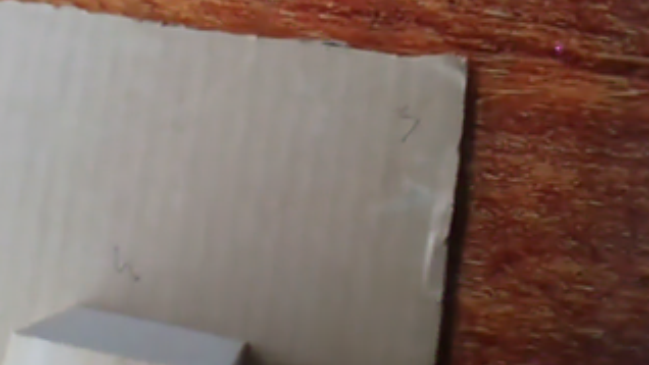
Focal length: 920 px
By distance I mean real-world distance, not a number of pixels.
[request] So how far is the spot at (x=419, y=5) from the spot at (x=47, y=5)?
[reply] It's about 12.3 cm.
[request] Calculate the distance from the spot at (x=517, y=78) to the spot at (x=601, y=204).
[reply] Close to 4.9 cm.
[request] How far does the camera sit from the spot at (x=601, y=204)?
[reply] 30.4 cm, roughly.
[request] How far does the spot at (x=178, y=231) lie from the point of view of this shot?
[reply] Its depth is about 29.9 cm.
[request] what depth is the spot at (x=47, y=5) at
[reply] About 30.2 cm.
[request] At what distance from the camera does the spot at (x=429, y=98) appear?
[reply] 30.0 cm from the camera.
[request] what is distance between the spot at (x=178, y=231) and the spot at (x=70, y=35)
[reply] Roughly 7.4 cm in a straight line.
